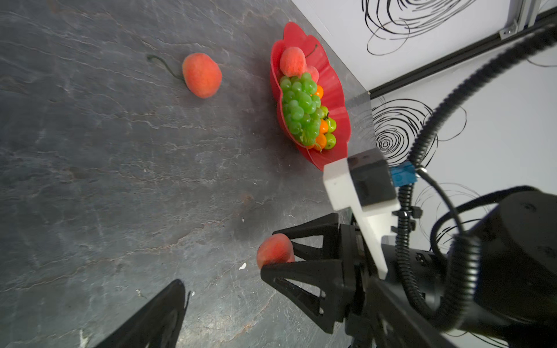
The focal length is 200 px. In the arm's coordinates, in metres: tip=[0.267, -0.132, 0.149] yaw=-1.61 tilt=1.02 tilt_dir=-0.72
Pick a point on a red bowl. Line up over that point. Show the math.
Red bowl: pixel (296, 39)
Going straight down, the gripper lands at: (169, 260)
Error right in the picture ≈ 0.154 m
Error up in the picture ≈ 0.339 m
Picture right, in the arm's axes = (cos(yaw), sin(yaw)) = (cos(-1.61), sin(-1.61)) = (-0.039, -0.999)
Picture up, in the arm's axes = (-sin(yaw), cos(yaw)) = (0.999, -0.039)
Move = error right × picture right + error up × picture up = 0.154 × (-0.039, -0.999) + 0.339 × (0.999, -0.039) = (0.333, -0.167) m
Target = tip + move = (0.267, -0.132) + (0.333, -0.167) = (0.600, -0.299) m
Distance to move = √(0.333² + (-0.167)²) = 0.373 m
Already lined up (within 0.02 m)? 0.373 ≥ 0.02, so no
